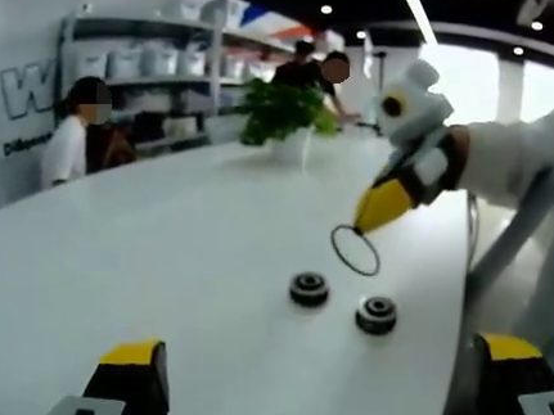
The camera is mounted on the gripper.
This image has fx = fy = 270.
Has the spot at pixel (446, 86) got more than 200 cm of space between it and the camera? Yes or no?
Yes.
Can you tell me whether the green plant at (280, 107) or the spot at pixel (474, 312) is closer to the camera?
The spot at pixel (474, 312).
Please report the distance between the lens and the spot at pixel (99, 258).
Around 35.8 cm.
How far into the scene is the spot at pixel (314, 224), counting from the camera?
Around 47.4 cm.
For this image, determine the depth of the spot at pixel (422, 401).
Around 15.2 cm.
For this image, determine the depth of the spot at pixel (201, 297).
Around 29.2 cm.
Straight-line distance, the spot at pixel (422, 401) to the green plant at (280, 107)?
Around 83.8 cm.
